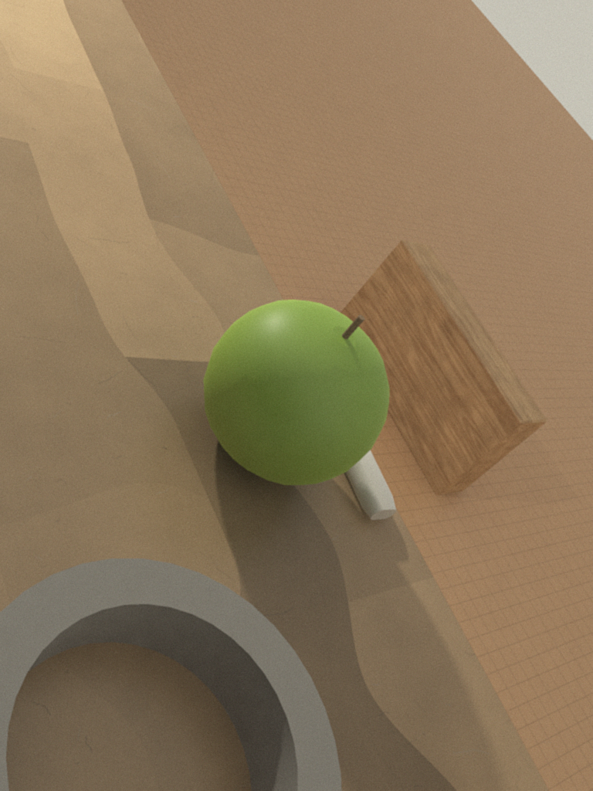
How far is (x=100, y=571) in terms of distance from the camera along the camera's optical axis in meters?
0.220

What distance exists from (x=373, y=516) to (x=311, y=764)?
0.400ft

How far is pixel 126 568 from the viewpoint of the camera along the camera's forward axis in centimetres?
22.5

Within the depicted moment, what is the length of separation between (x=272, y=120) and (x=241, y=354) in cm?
248.9

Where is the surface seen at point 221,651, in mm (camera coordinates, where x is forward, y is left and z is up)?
(234, 21, -73)

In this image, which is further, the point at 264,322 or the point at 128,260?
the point at 128,260

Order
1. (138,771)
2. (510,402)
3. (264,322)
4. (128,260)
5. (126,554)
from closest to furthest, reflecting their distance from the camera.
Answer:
1. (138,771)
2. (126,554)
3. (264,322)
4. (128,260)
5. (510,402)

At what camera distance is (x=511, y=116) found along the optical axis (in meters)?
4.231

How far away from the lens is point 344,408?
0.899 ft

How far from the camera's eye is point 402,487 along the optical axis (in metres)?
1.795

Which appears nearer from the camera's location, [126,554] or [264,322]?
[126,554]

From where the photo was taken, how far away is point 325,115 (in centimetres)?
287.4

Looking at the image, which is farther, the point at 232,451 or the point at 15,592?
the point at 232,451

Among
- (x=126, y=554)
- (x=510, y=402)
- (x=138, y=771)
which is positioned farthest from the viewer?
(x=510, y=402)

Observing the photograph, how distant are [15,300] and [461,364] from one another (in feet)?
5.098

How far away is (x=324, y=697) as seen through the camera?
0.264 metres

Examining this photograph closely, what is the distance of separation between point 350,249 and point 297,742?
7.200ft

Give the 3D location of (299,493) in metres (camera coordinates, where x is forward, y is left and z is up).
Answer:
(0.317, -0.001, -0.038)

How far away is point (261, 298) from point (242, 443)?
0.123 metres

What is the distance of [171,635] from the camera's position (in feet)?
0.773

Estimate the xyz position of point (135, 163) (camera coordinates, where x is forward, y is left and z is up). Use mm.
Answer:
(400, 78, 113)

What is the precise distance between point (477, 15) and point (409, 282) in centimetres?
420.0

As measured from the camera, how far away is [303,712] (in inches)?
8.94
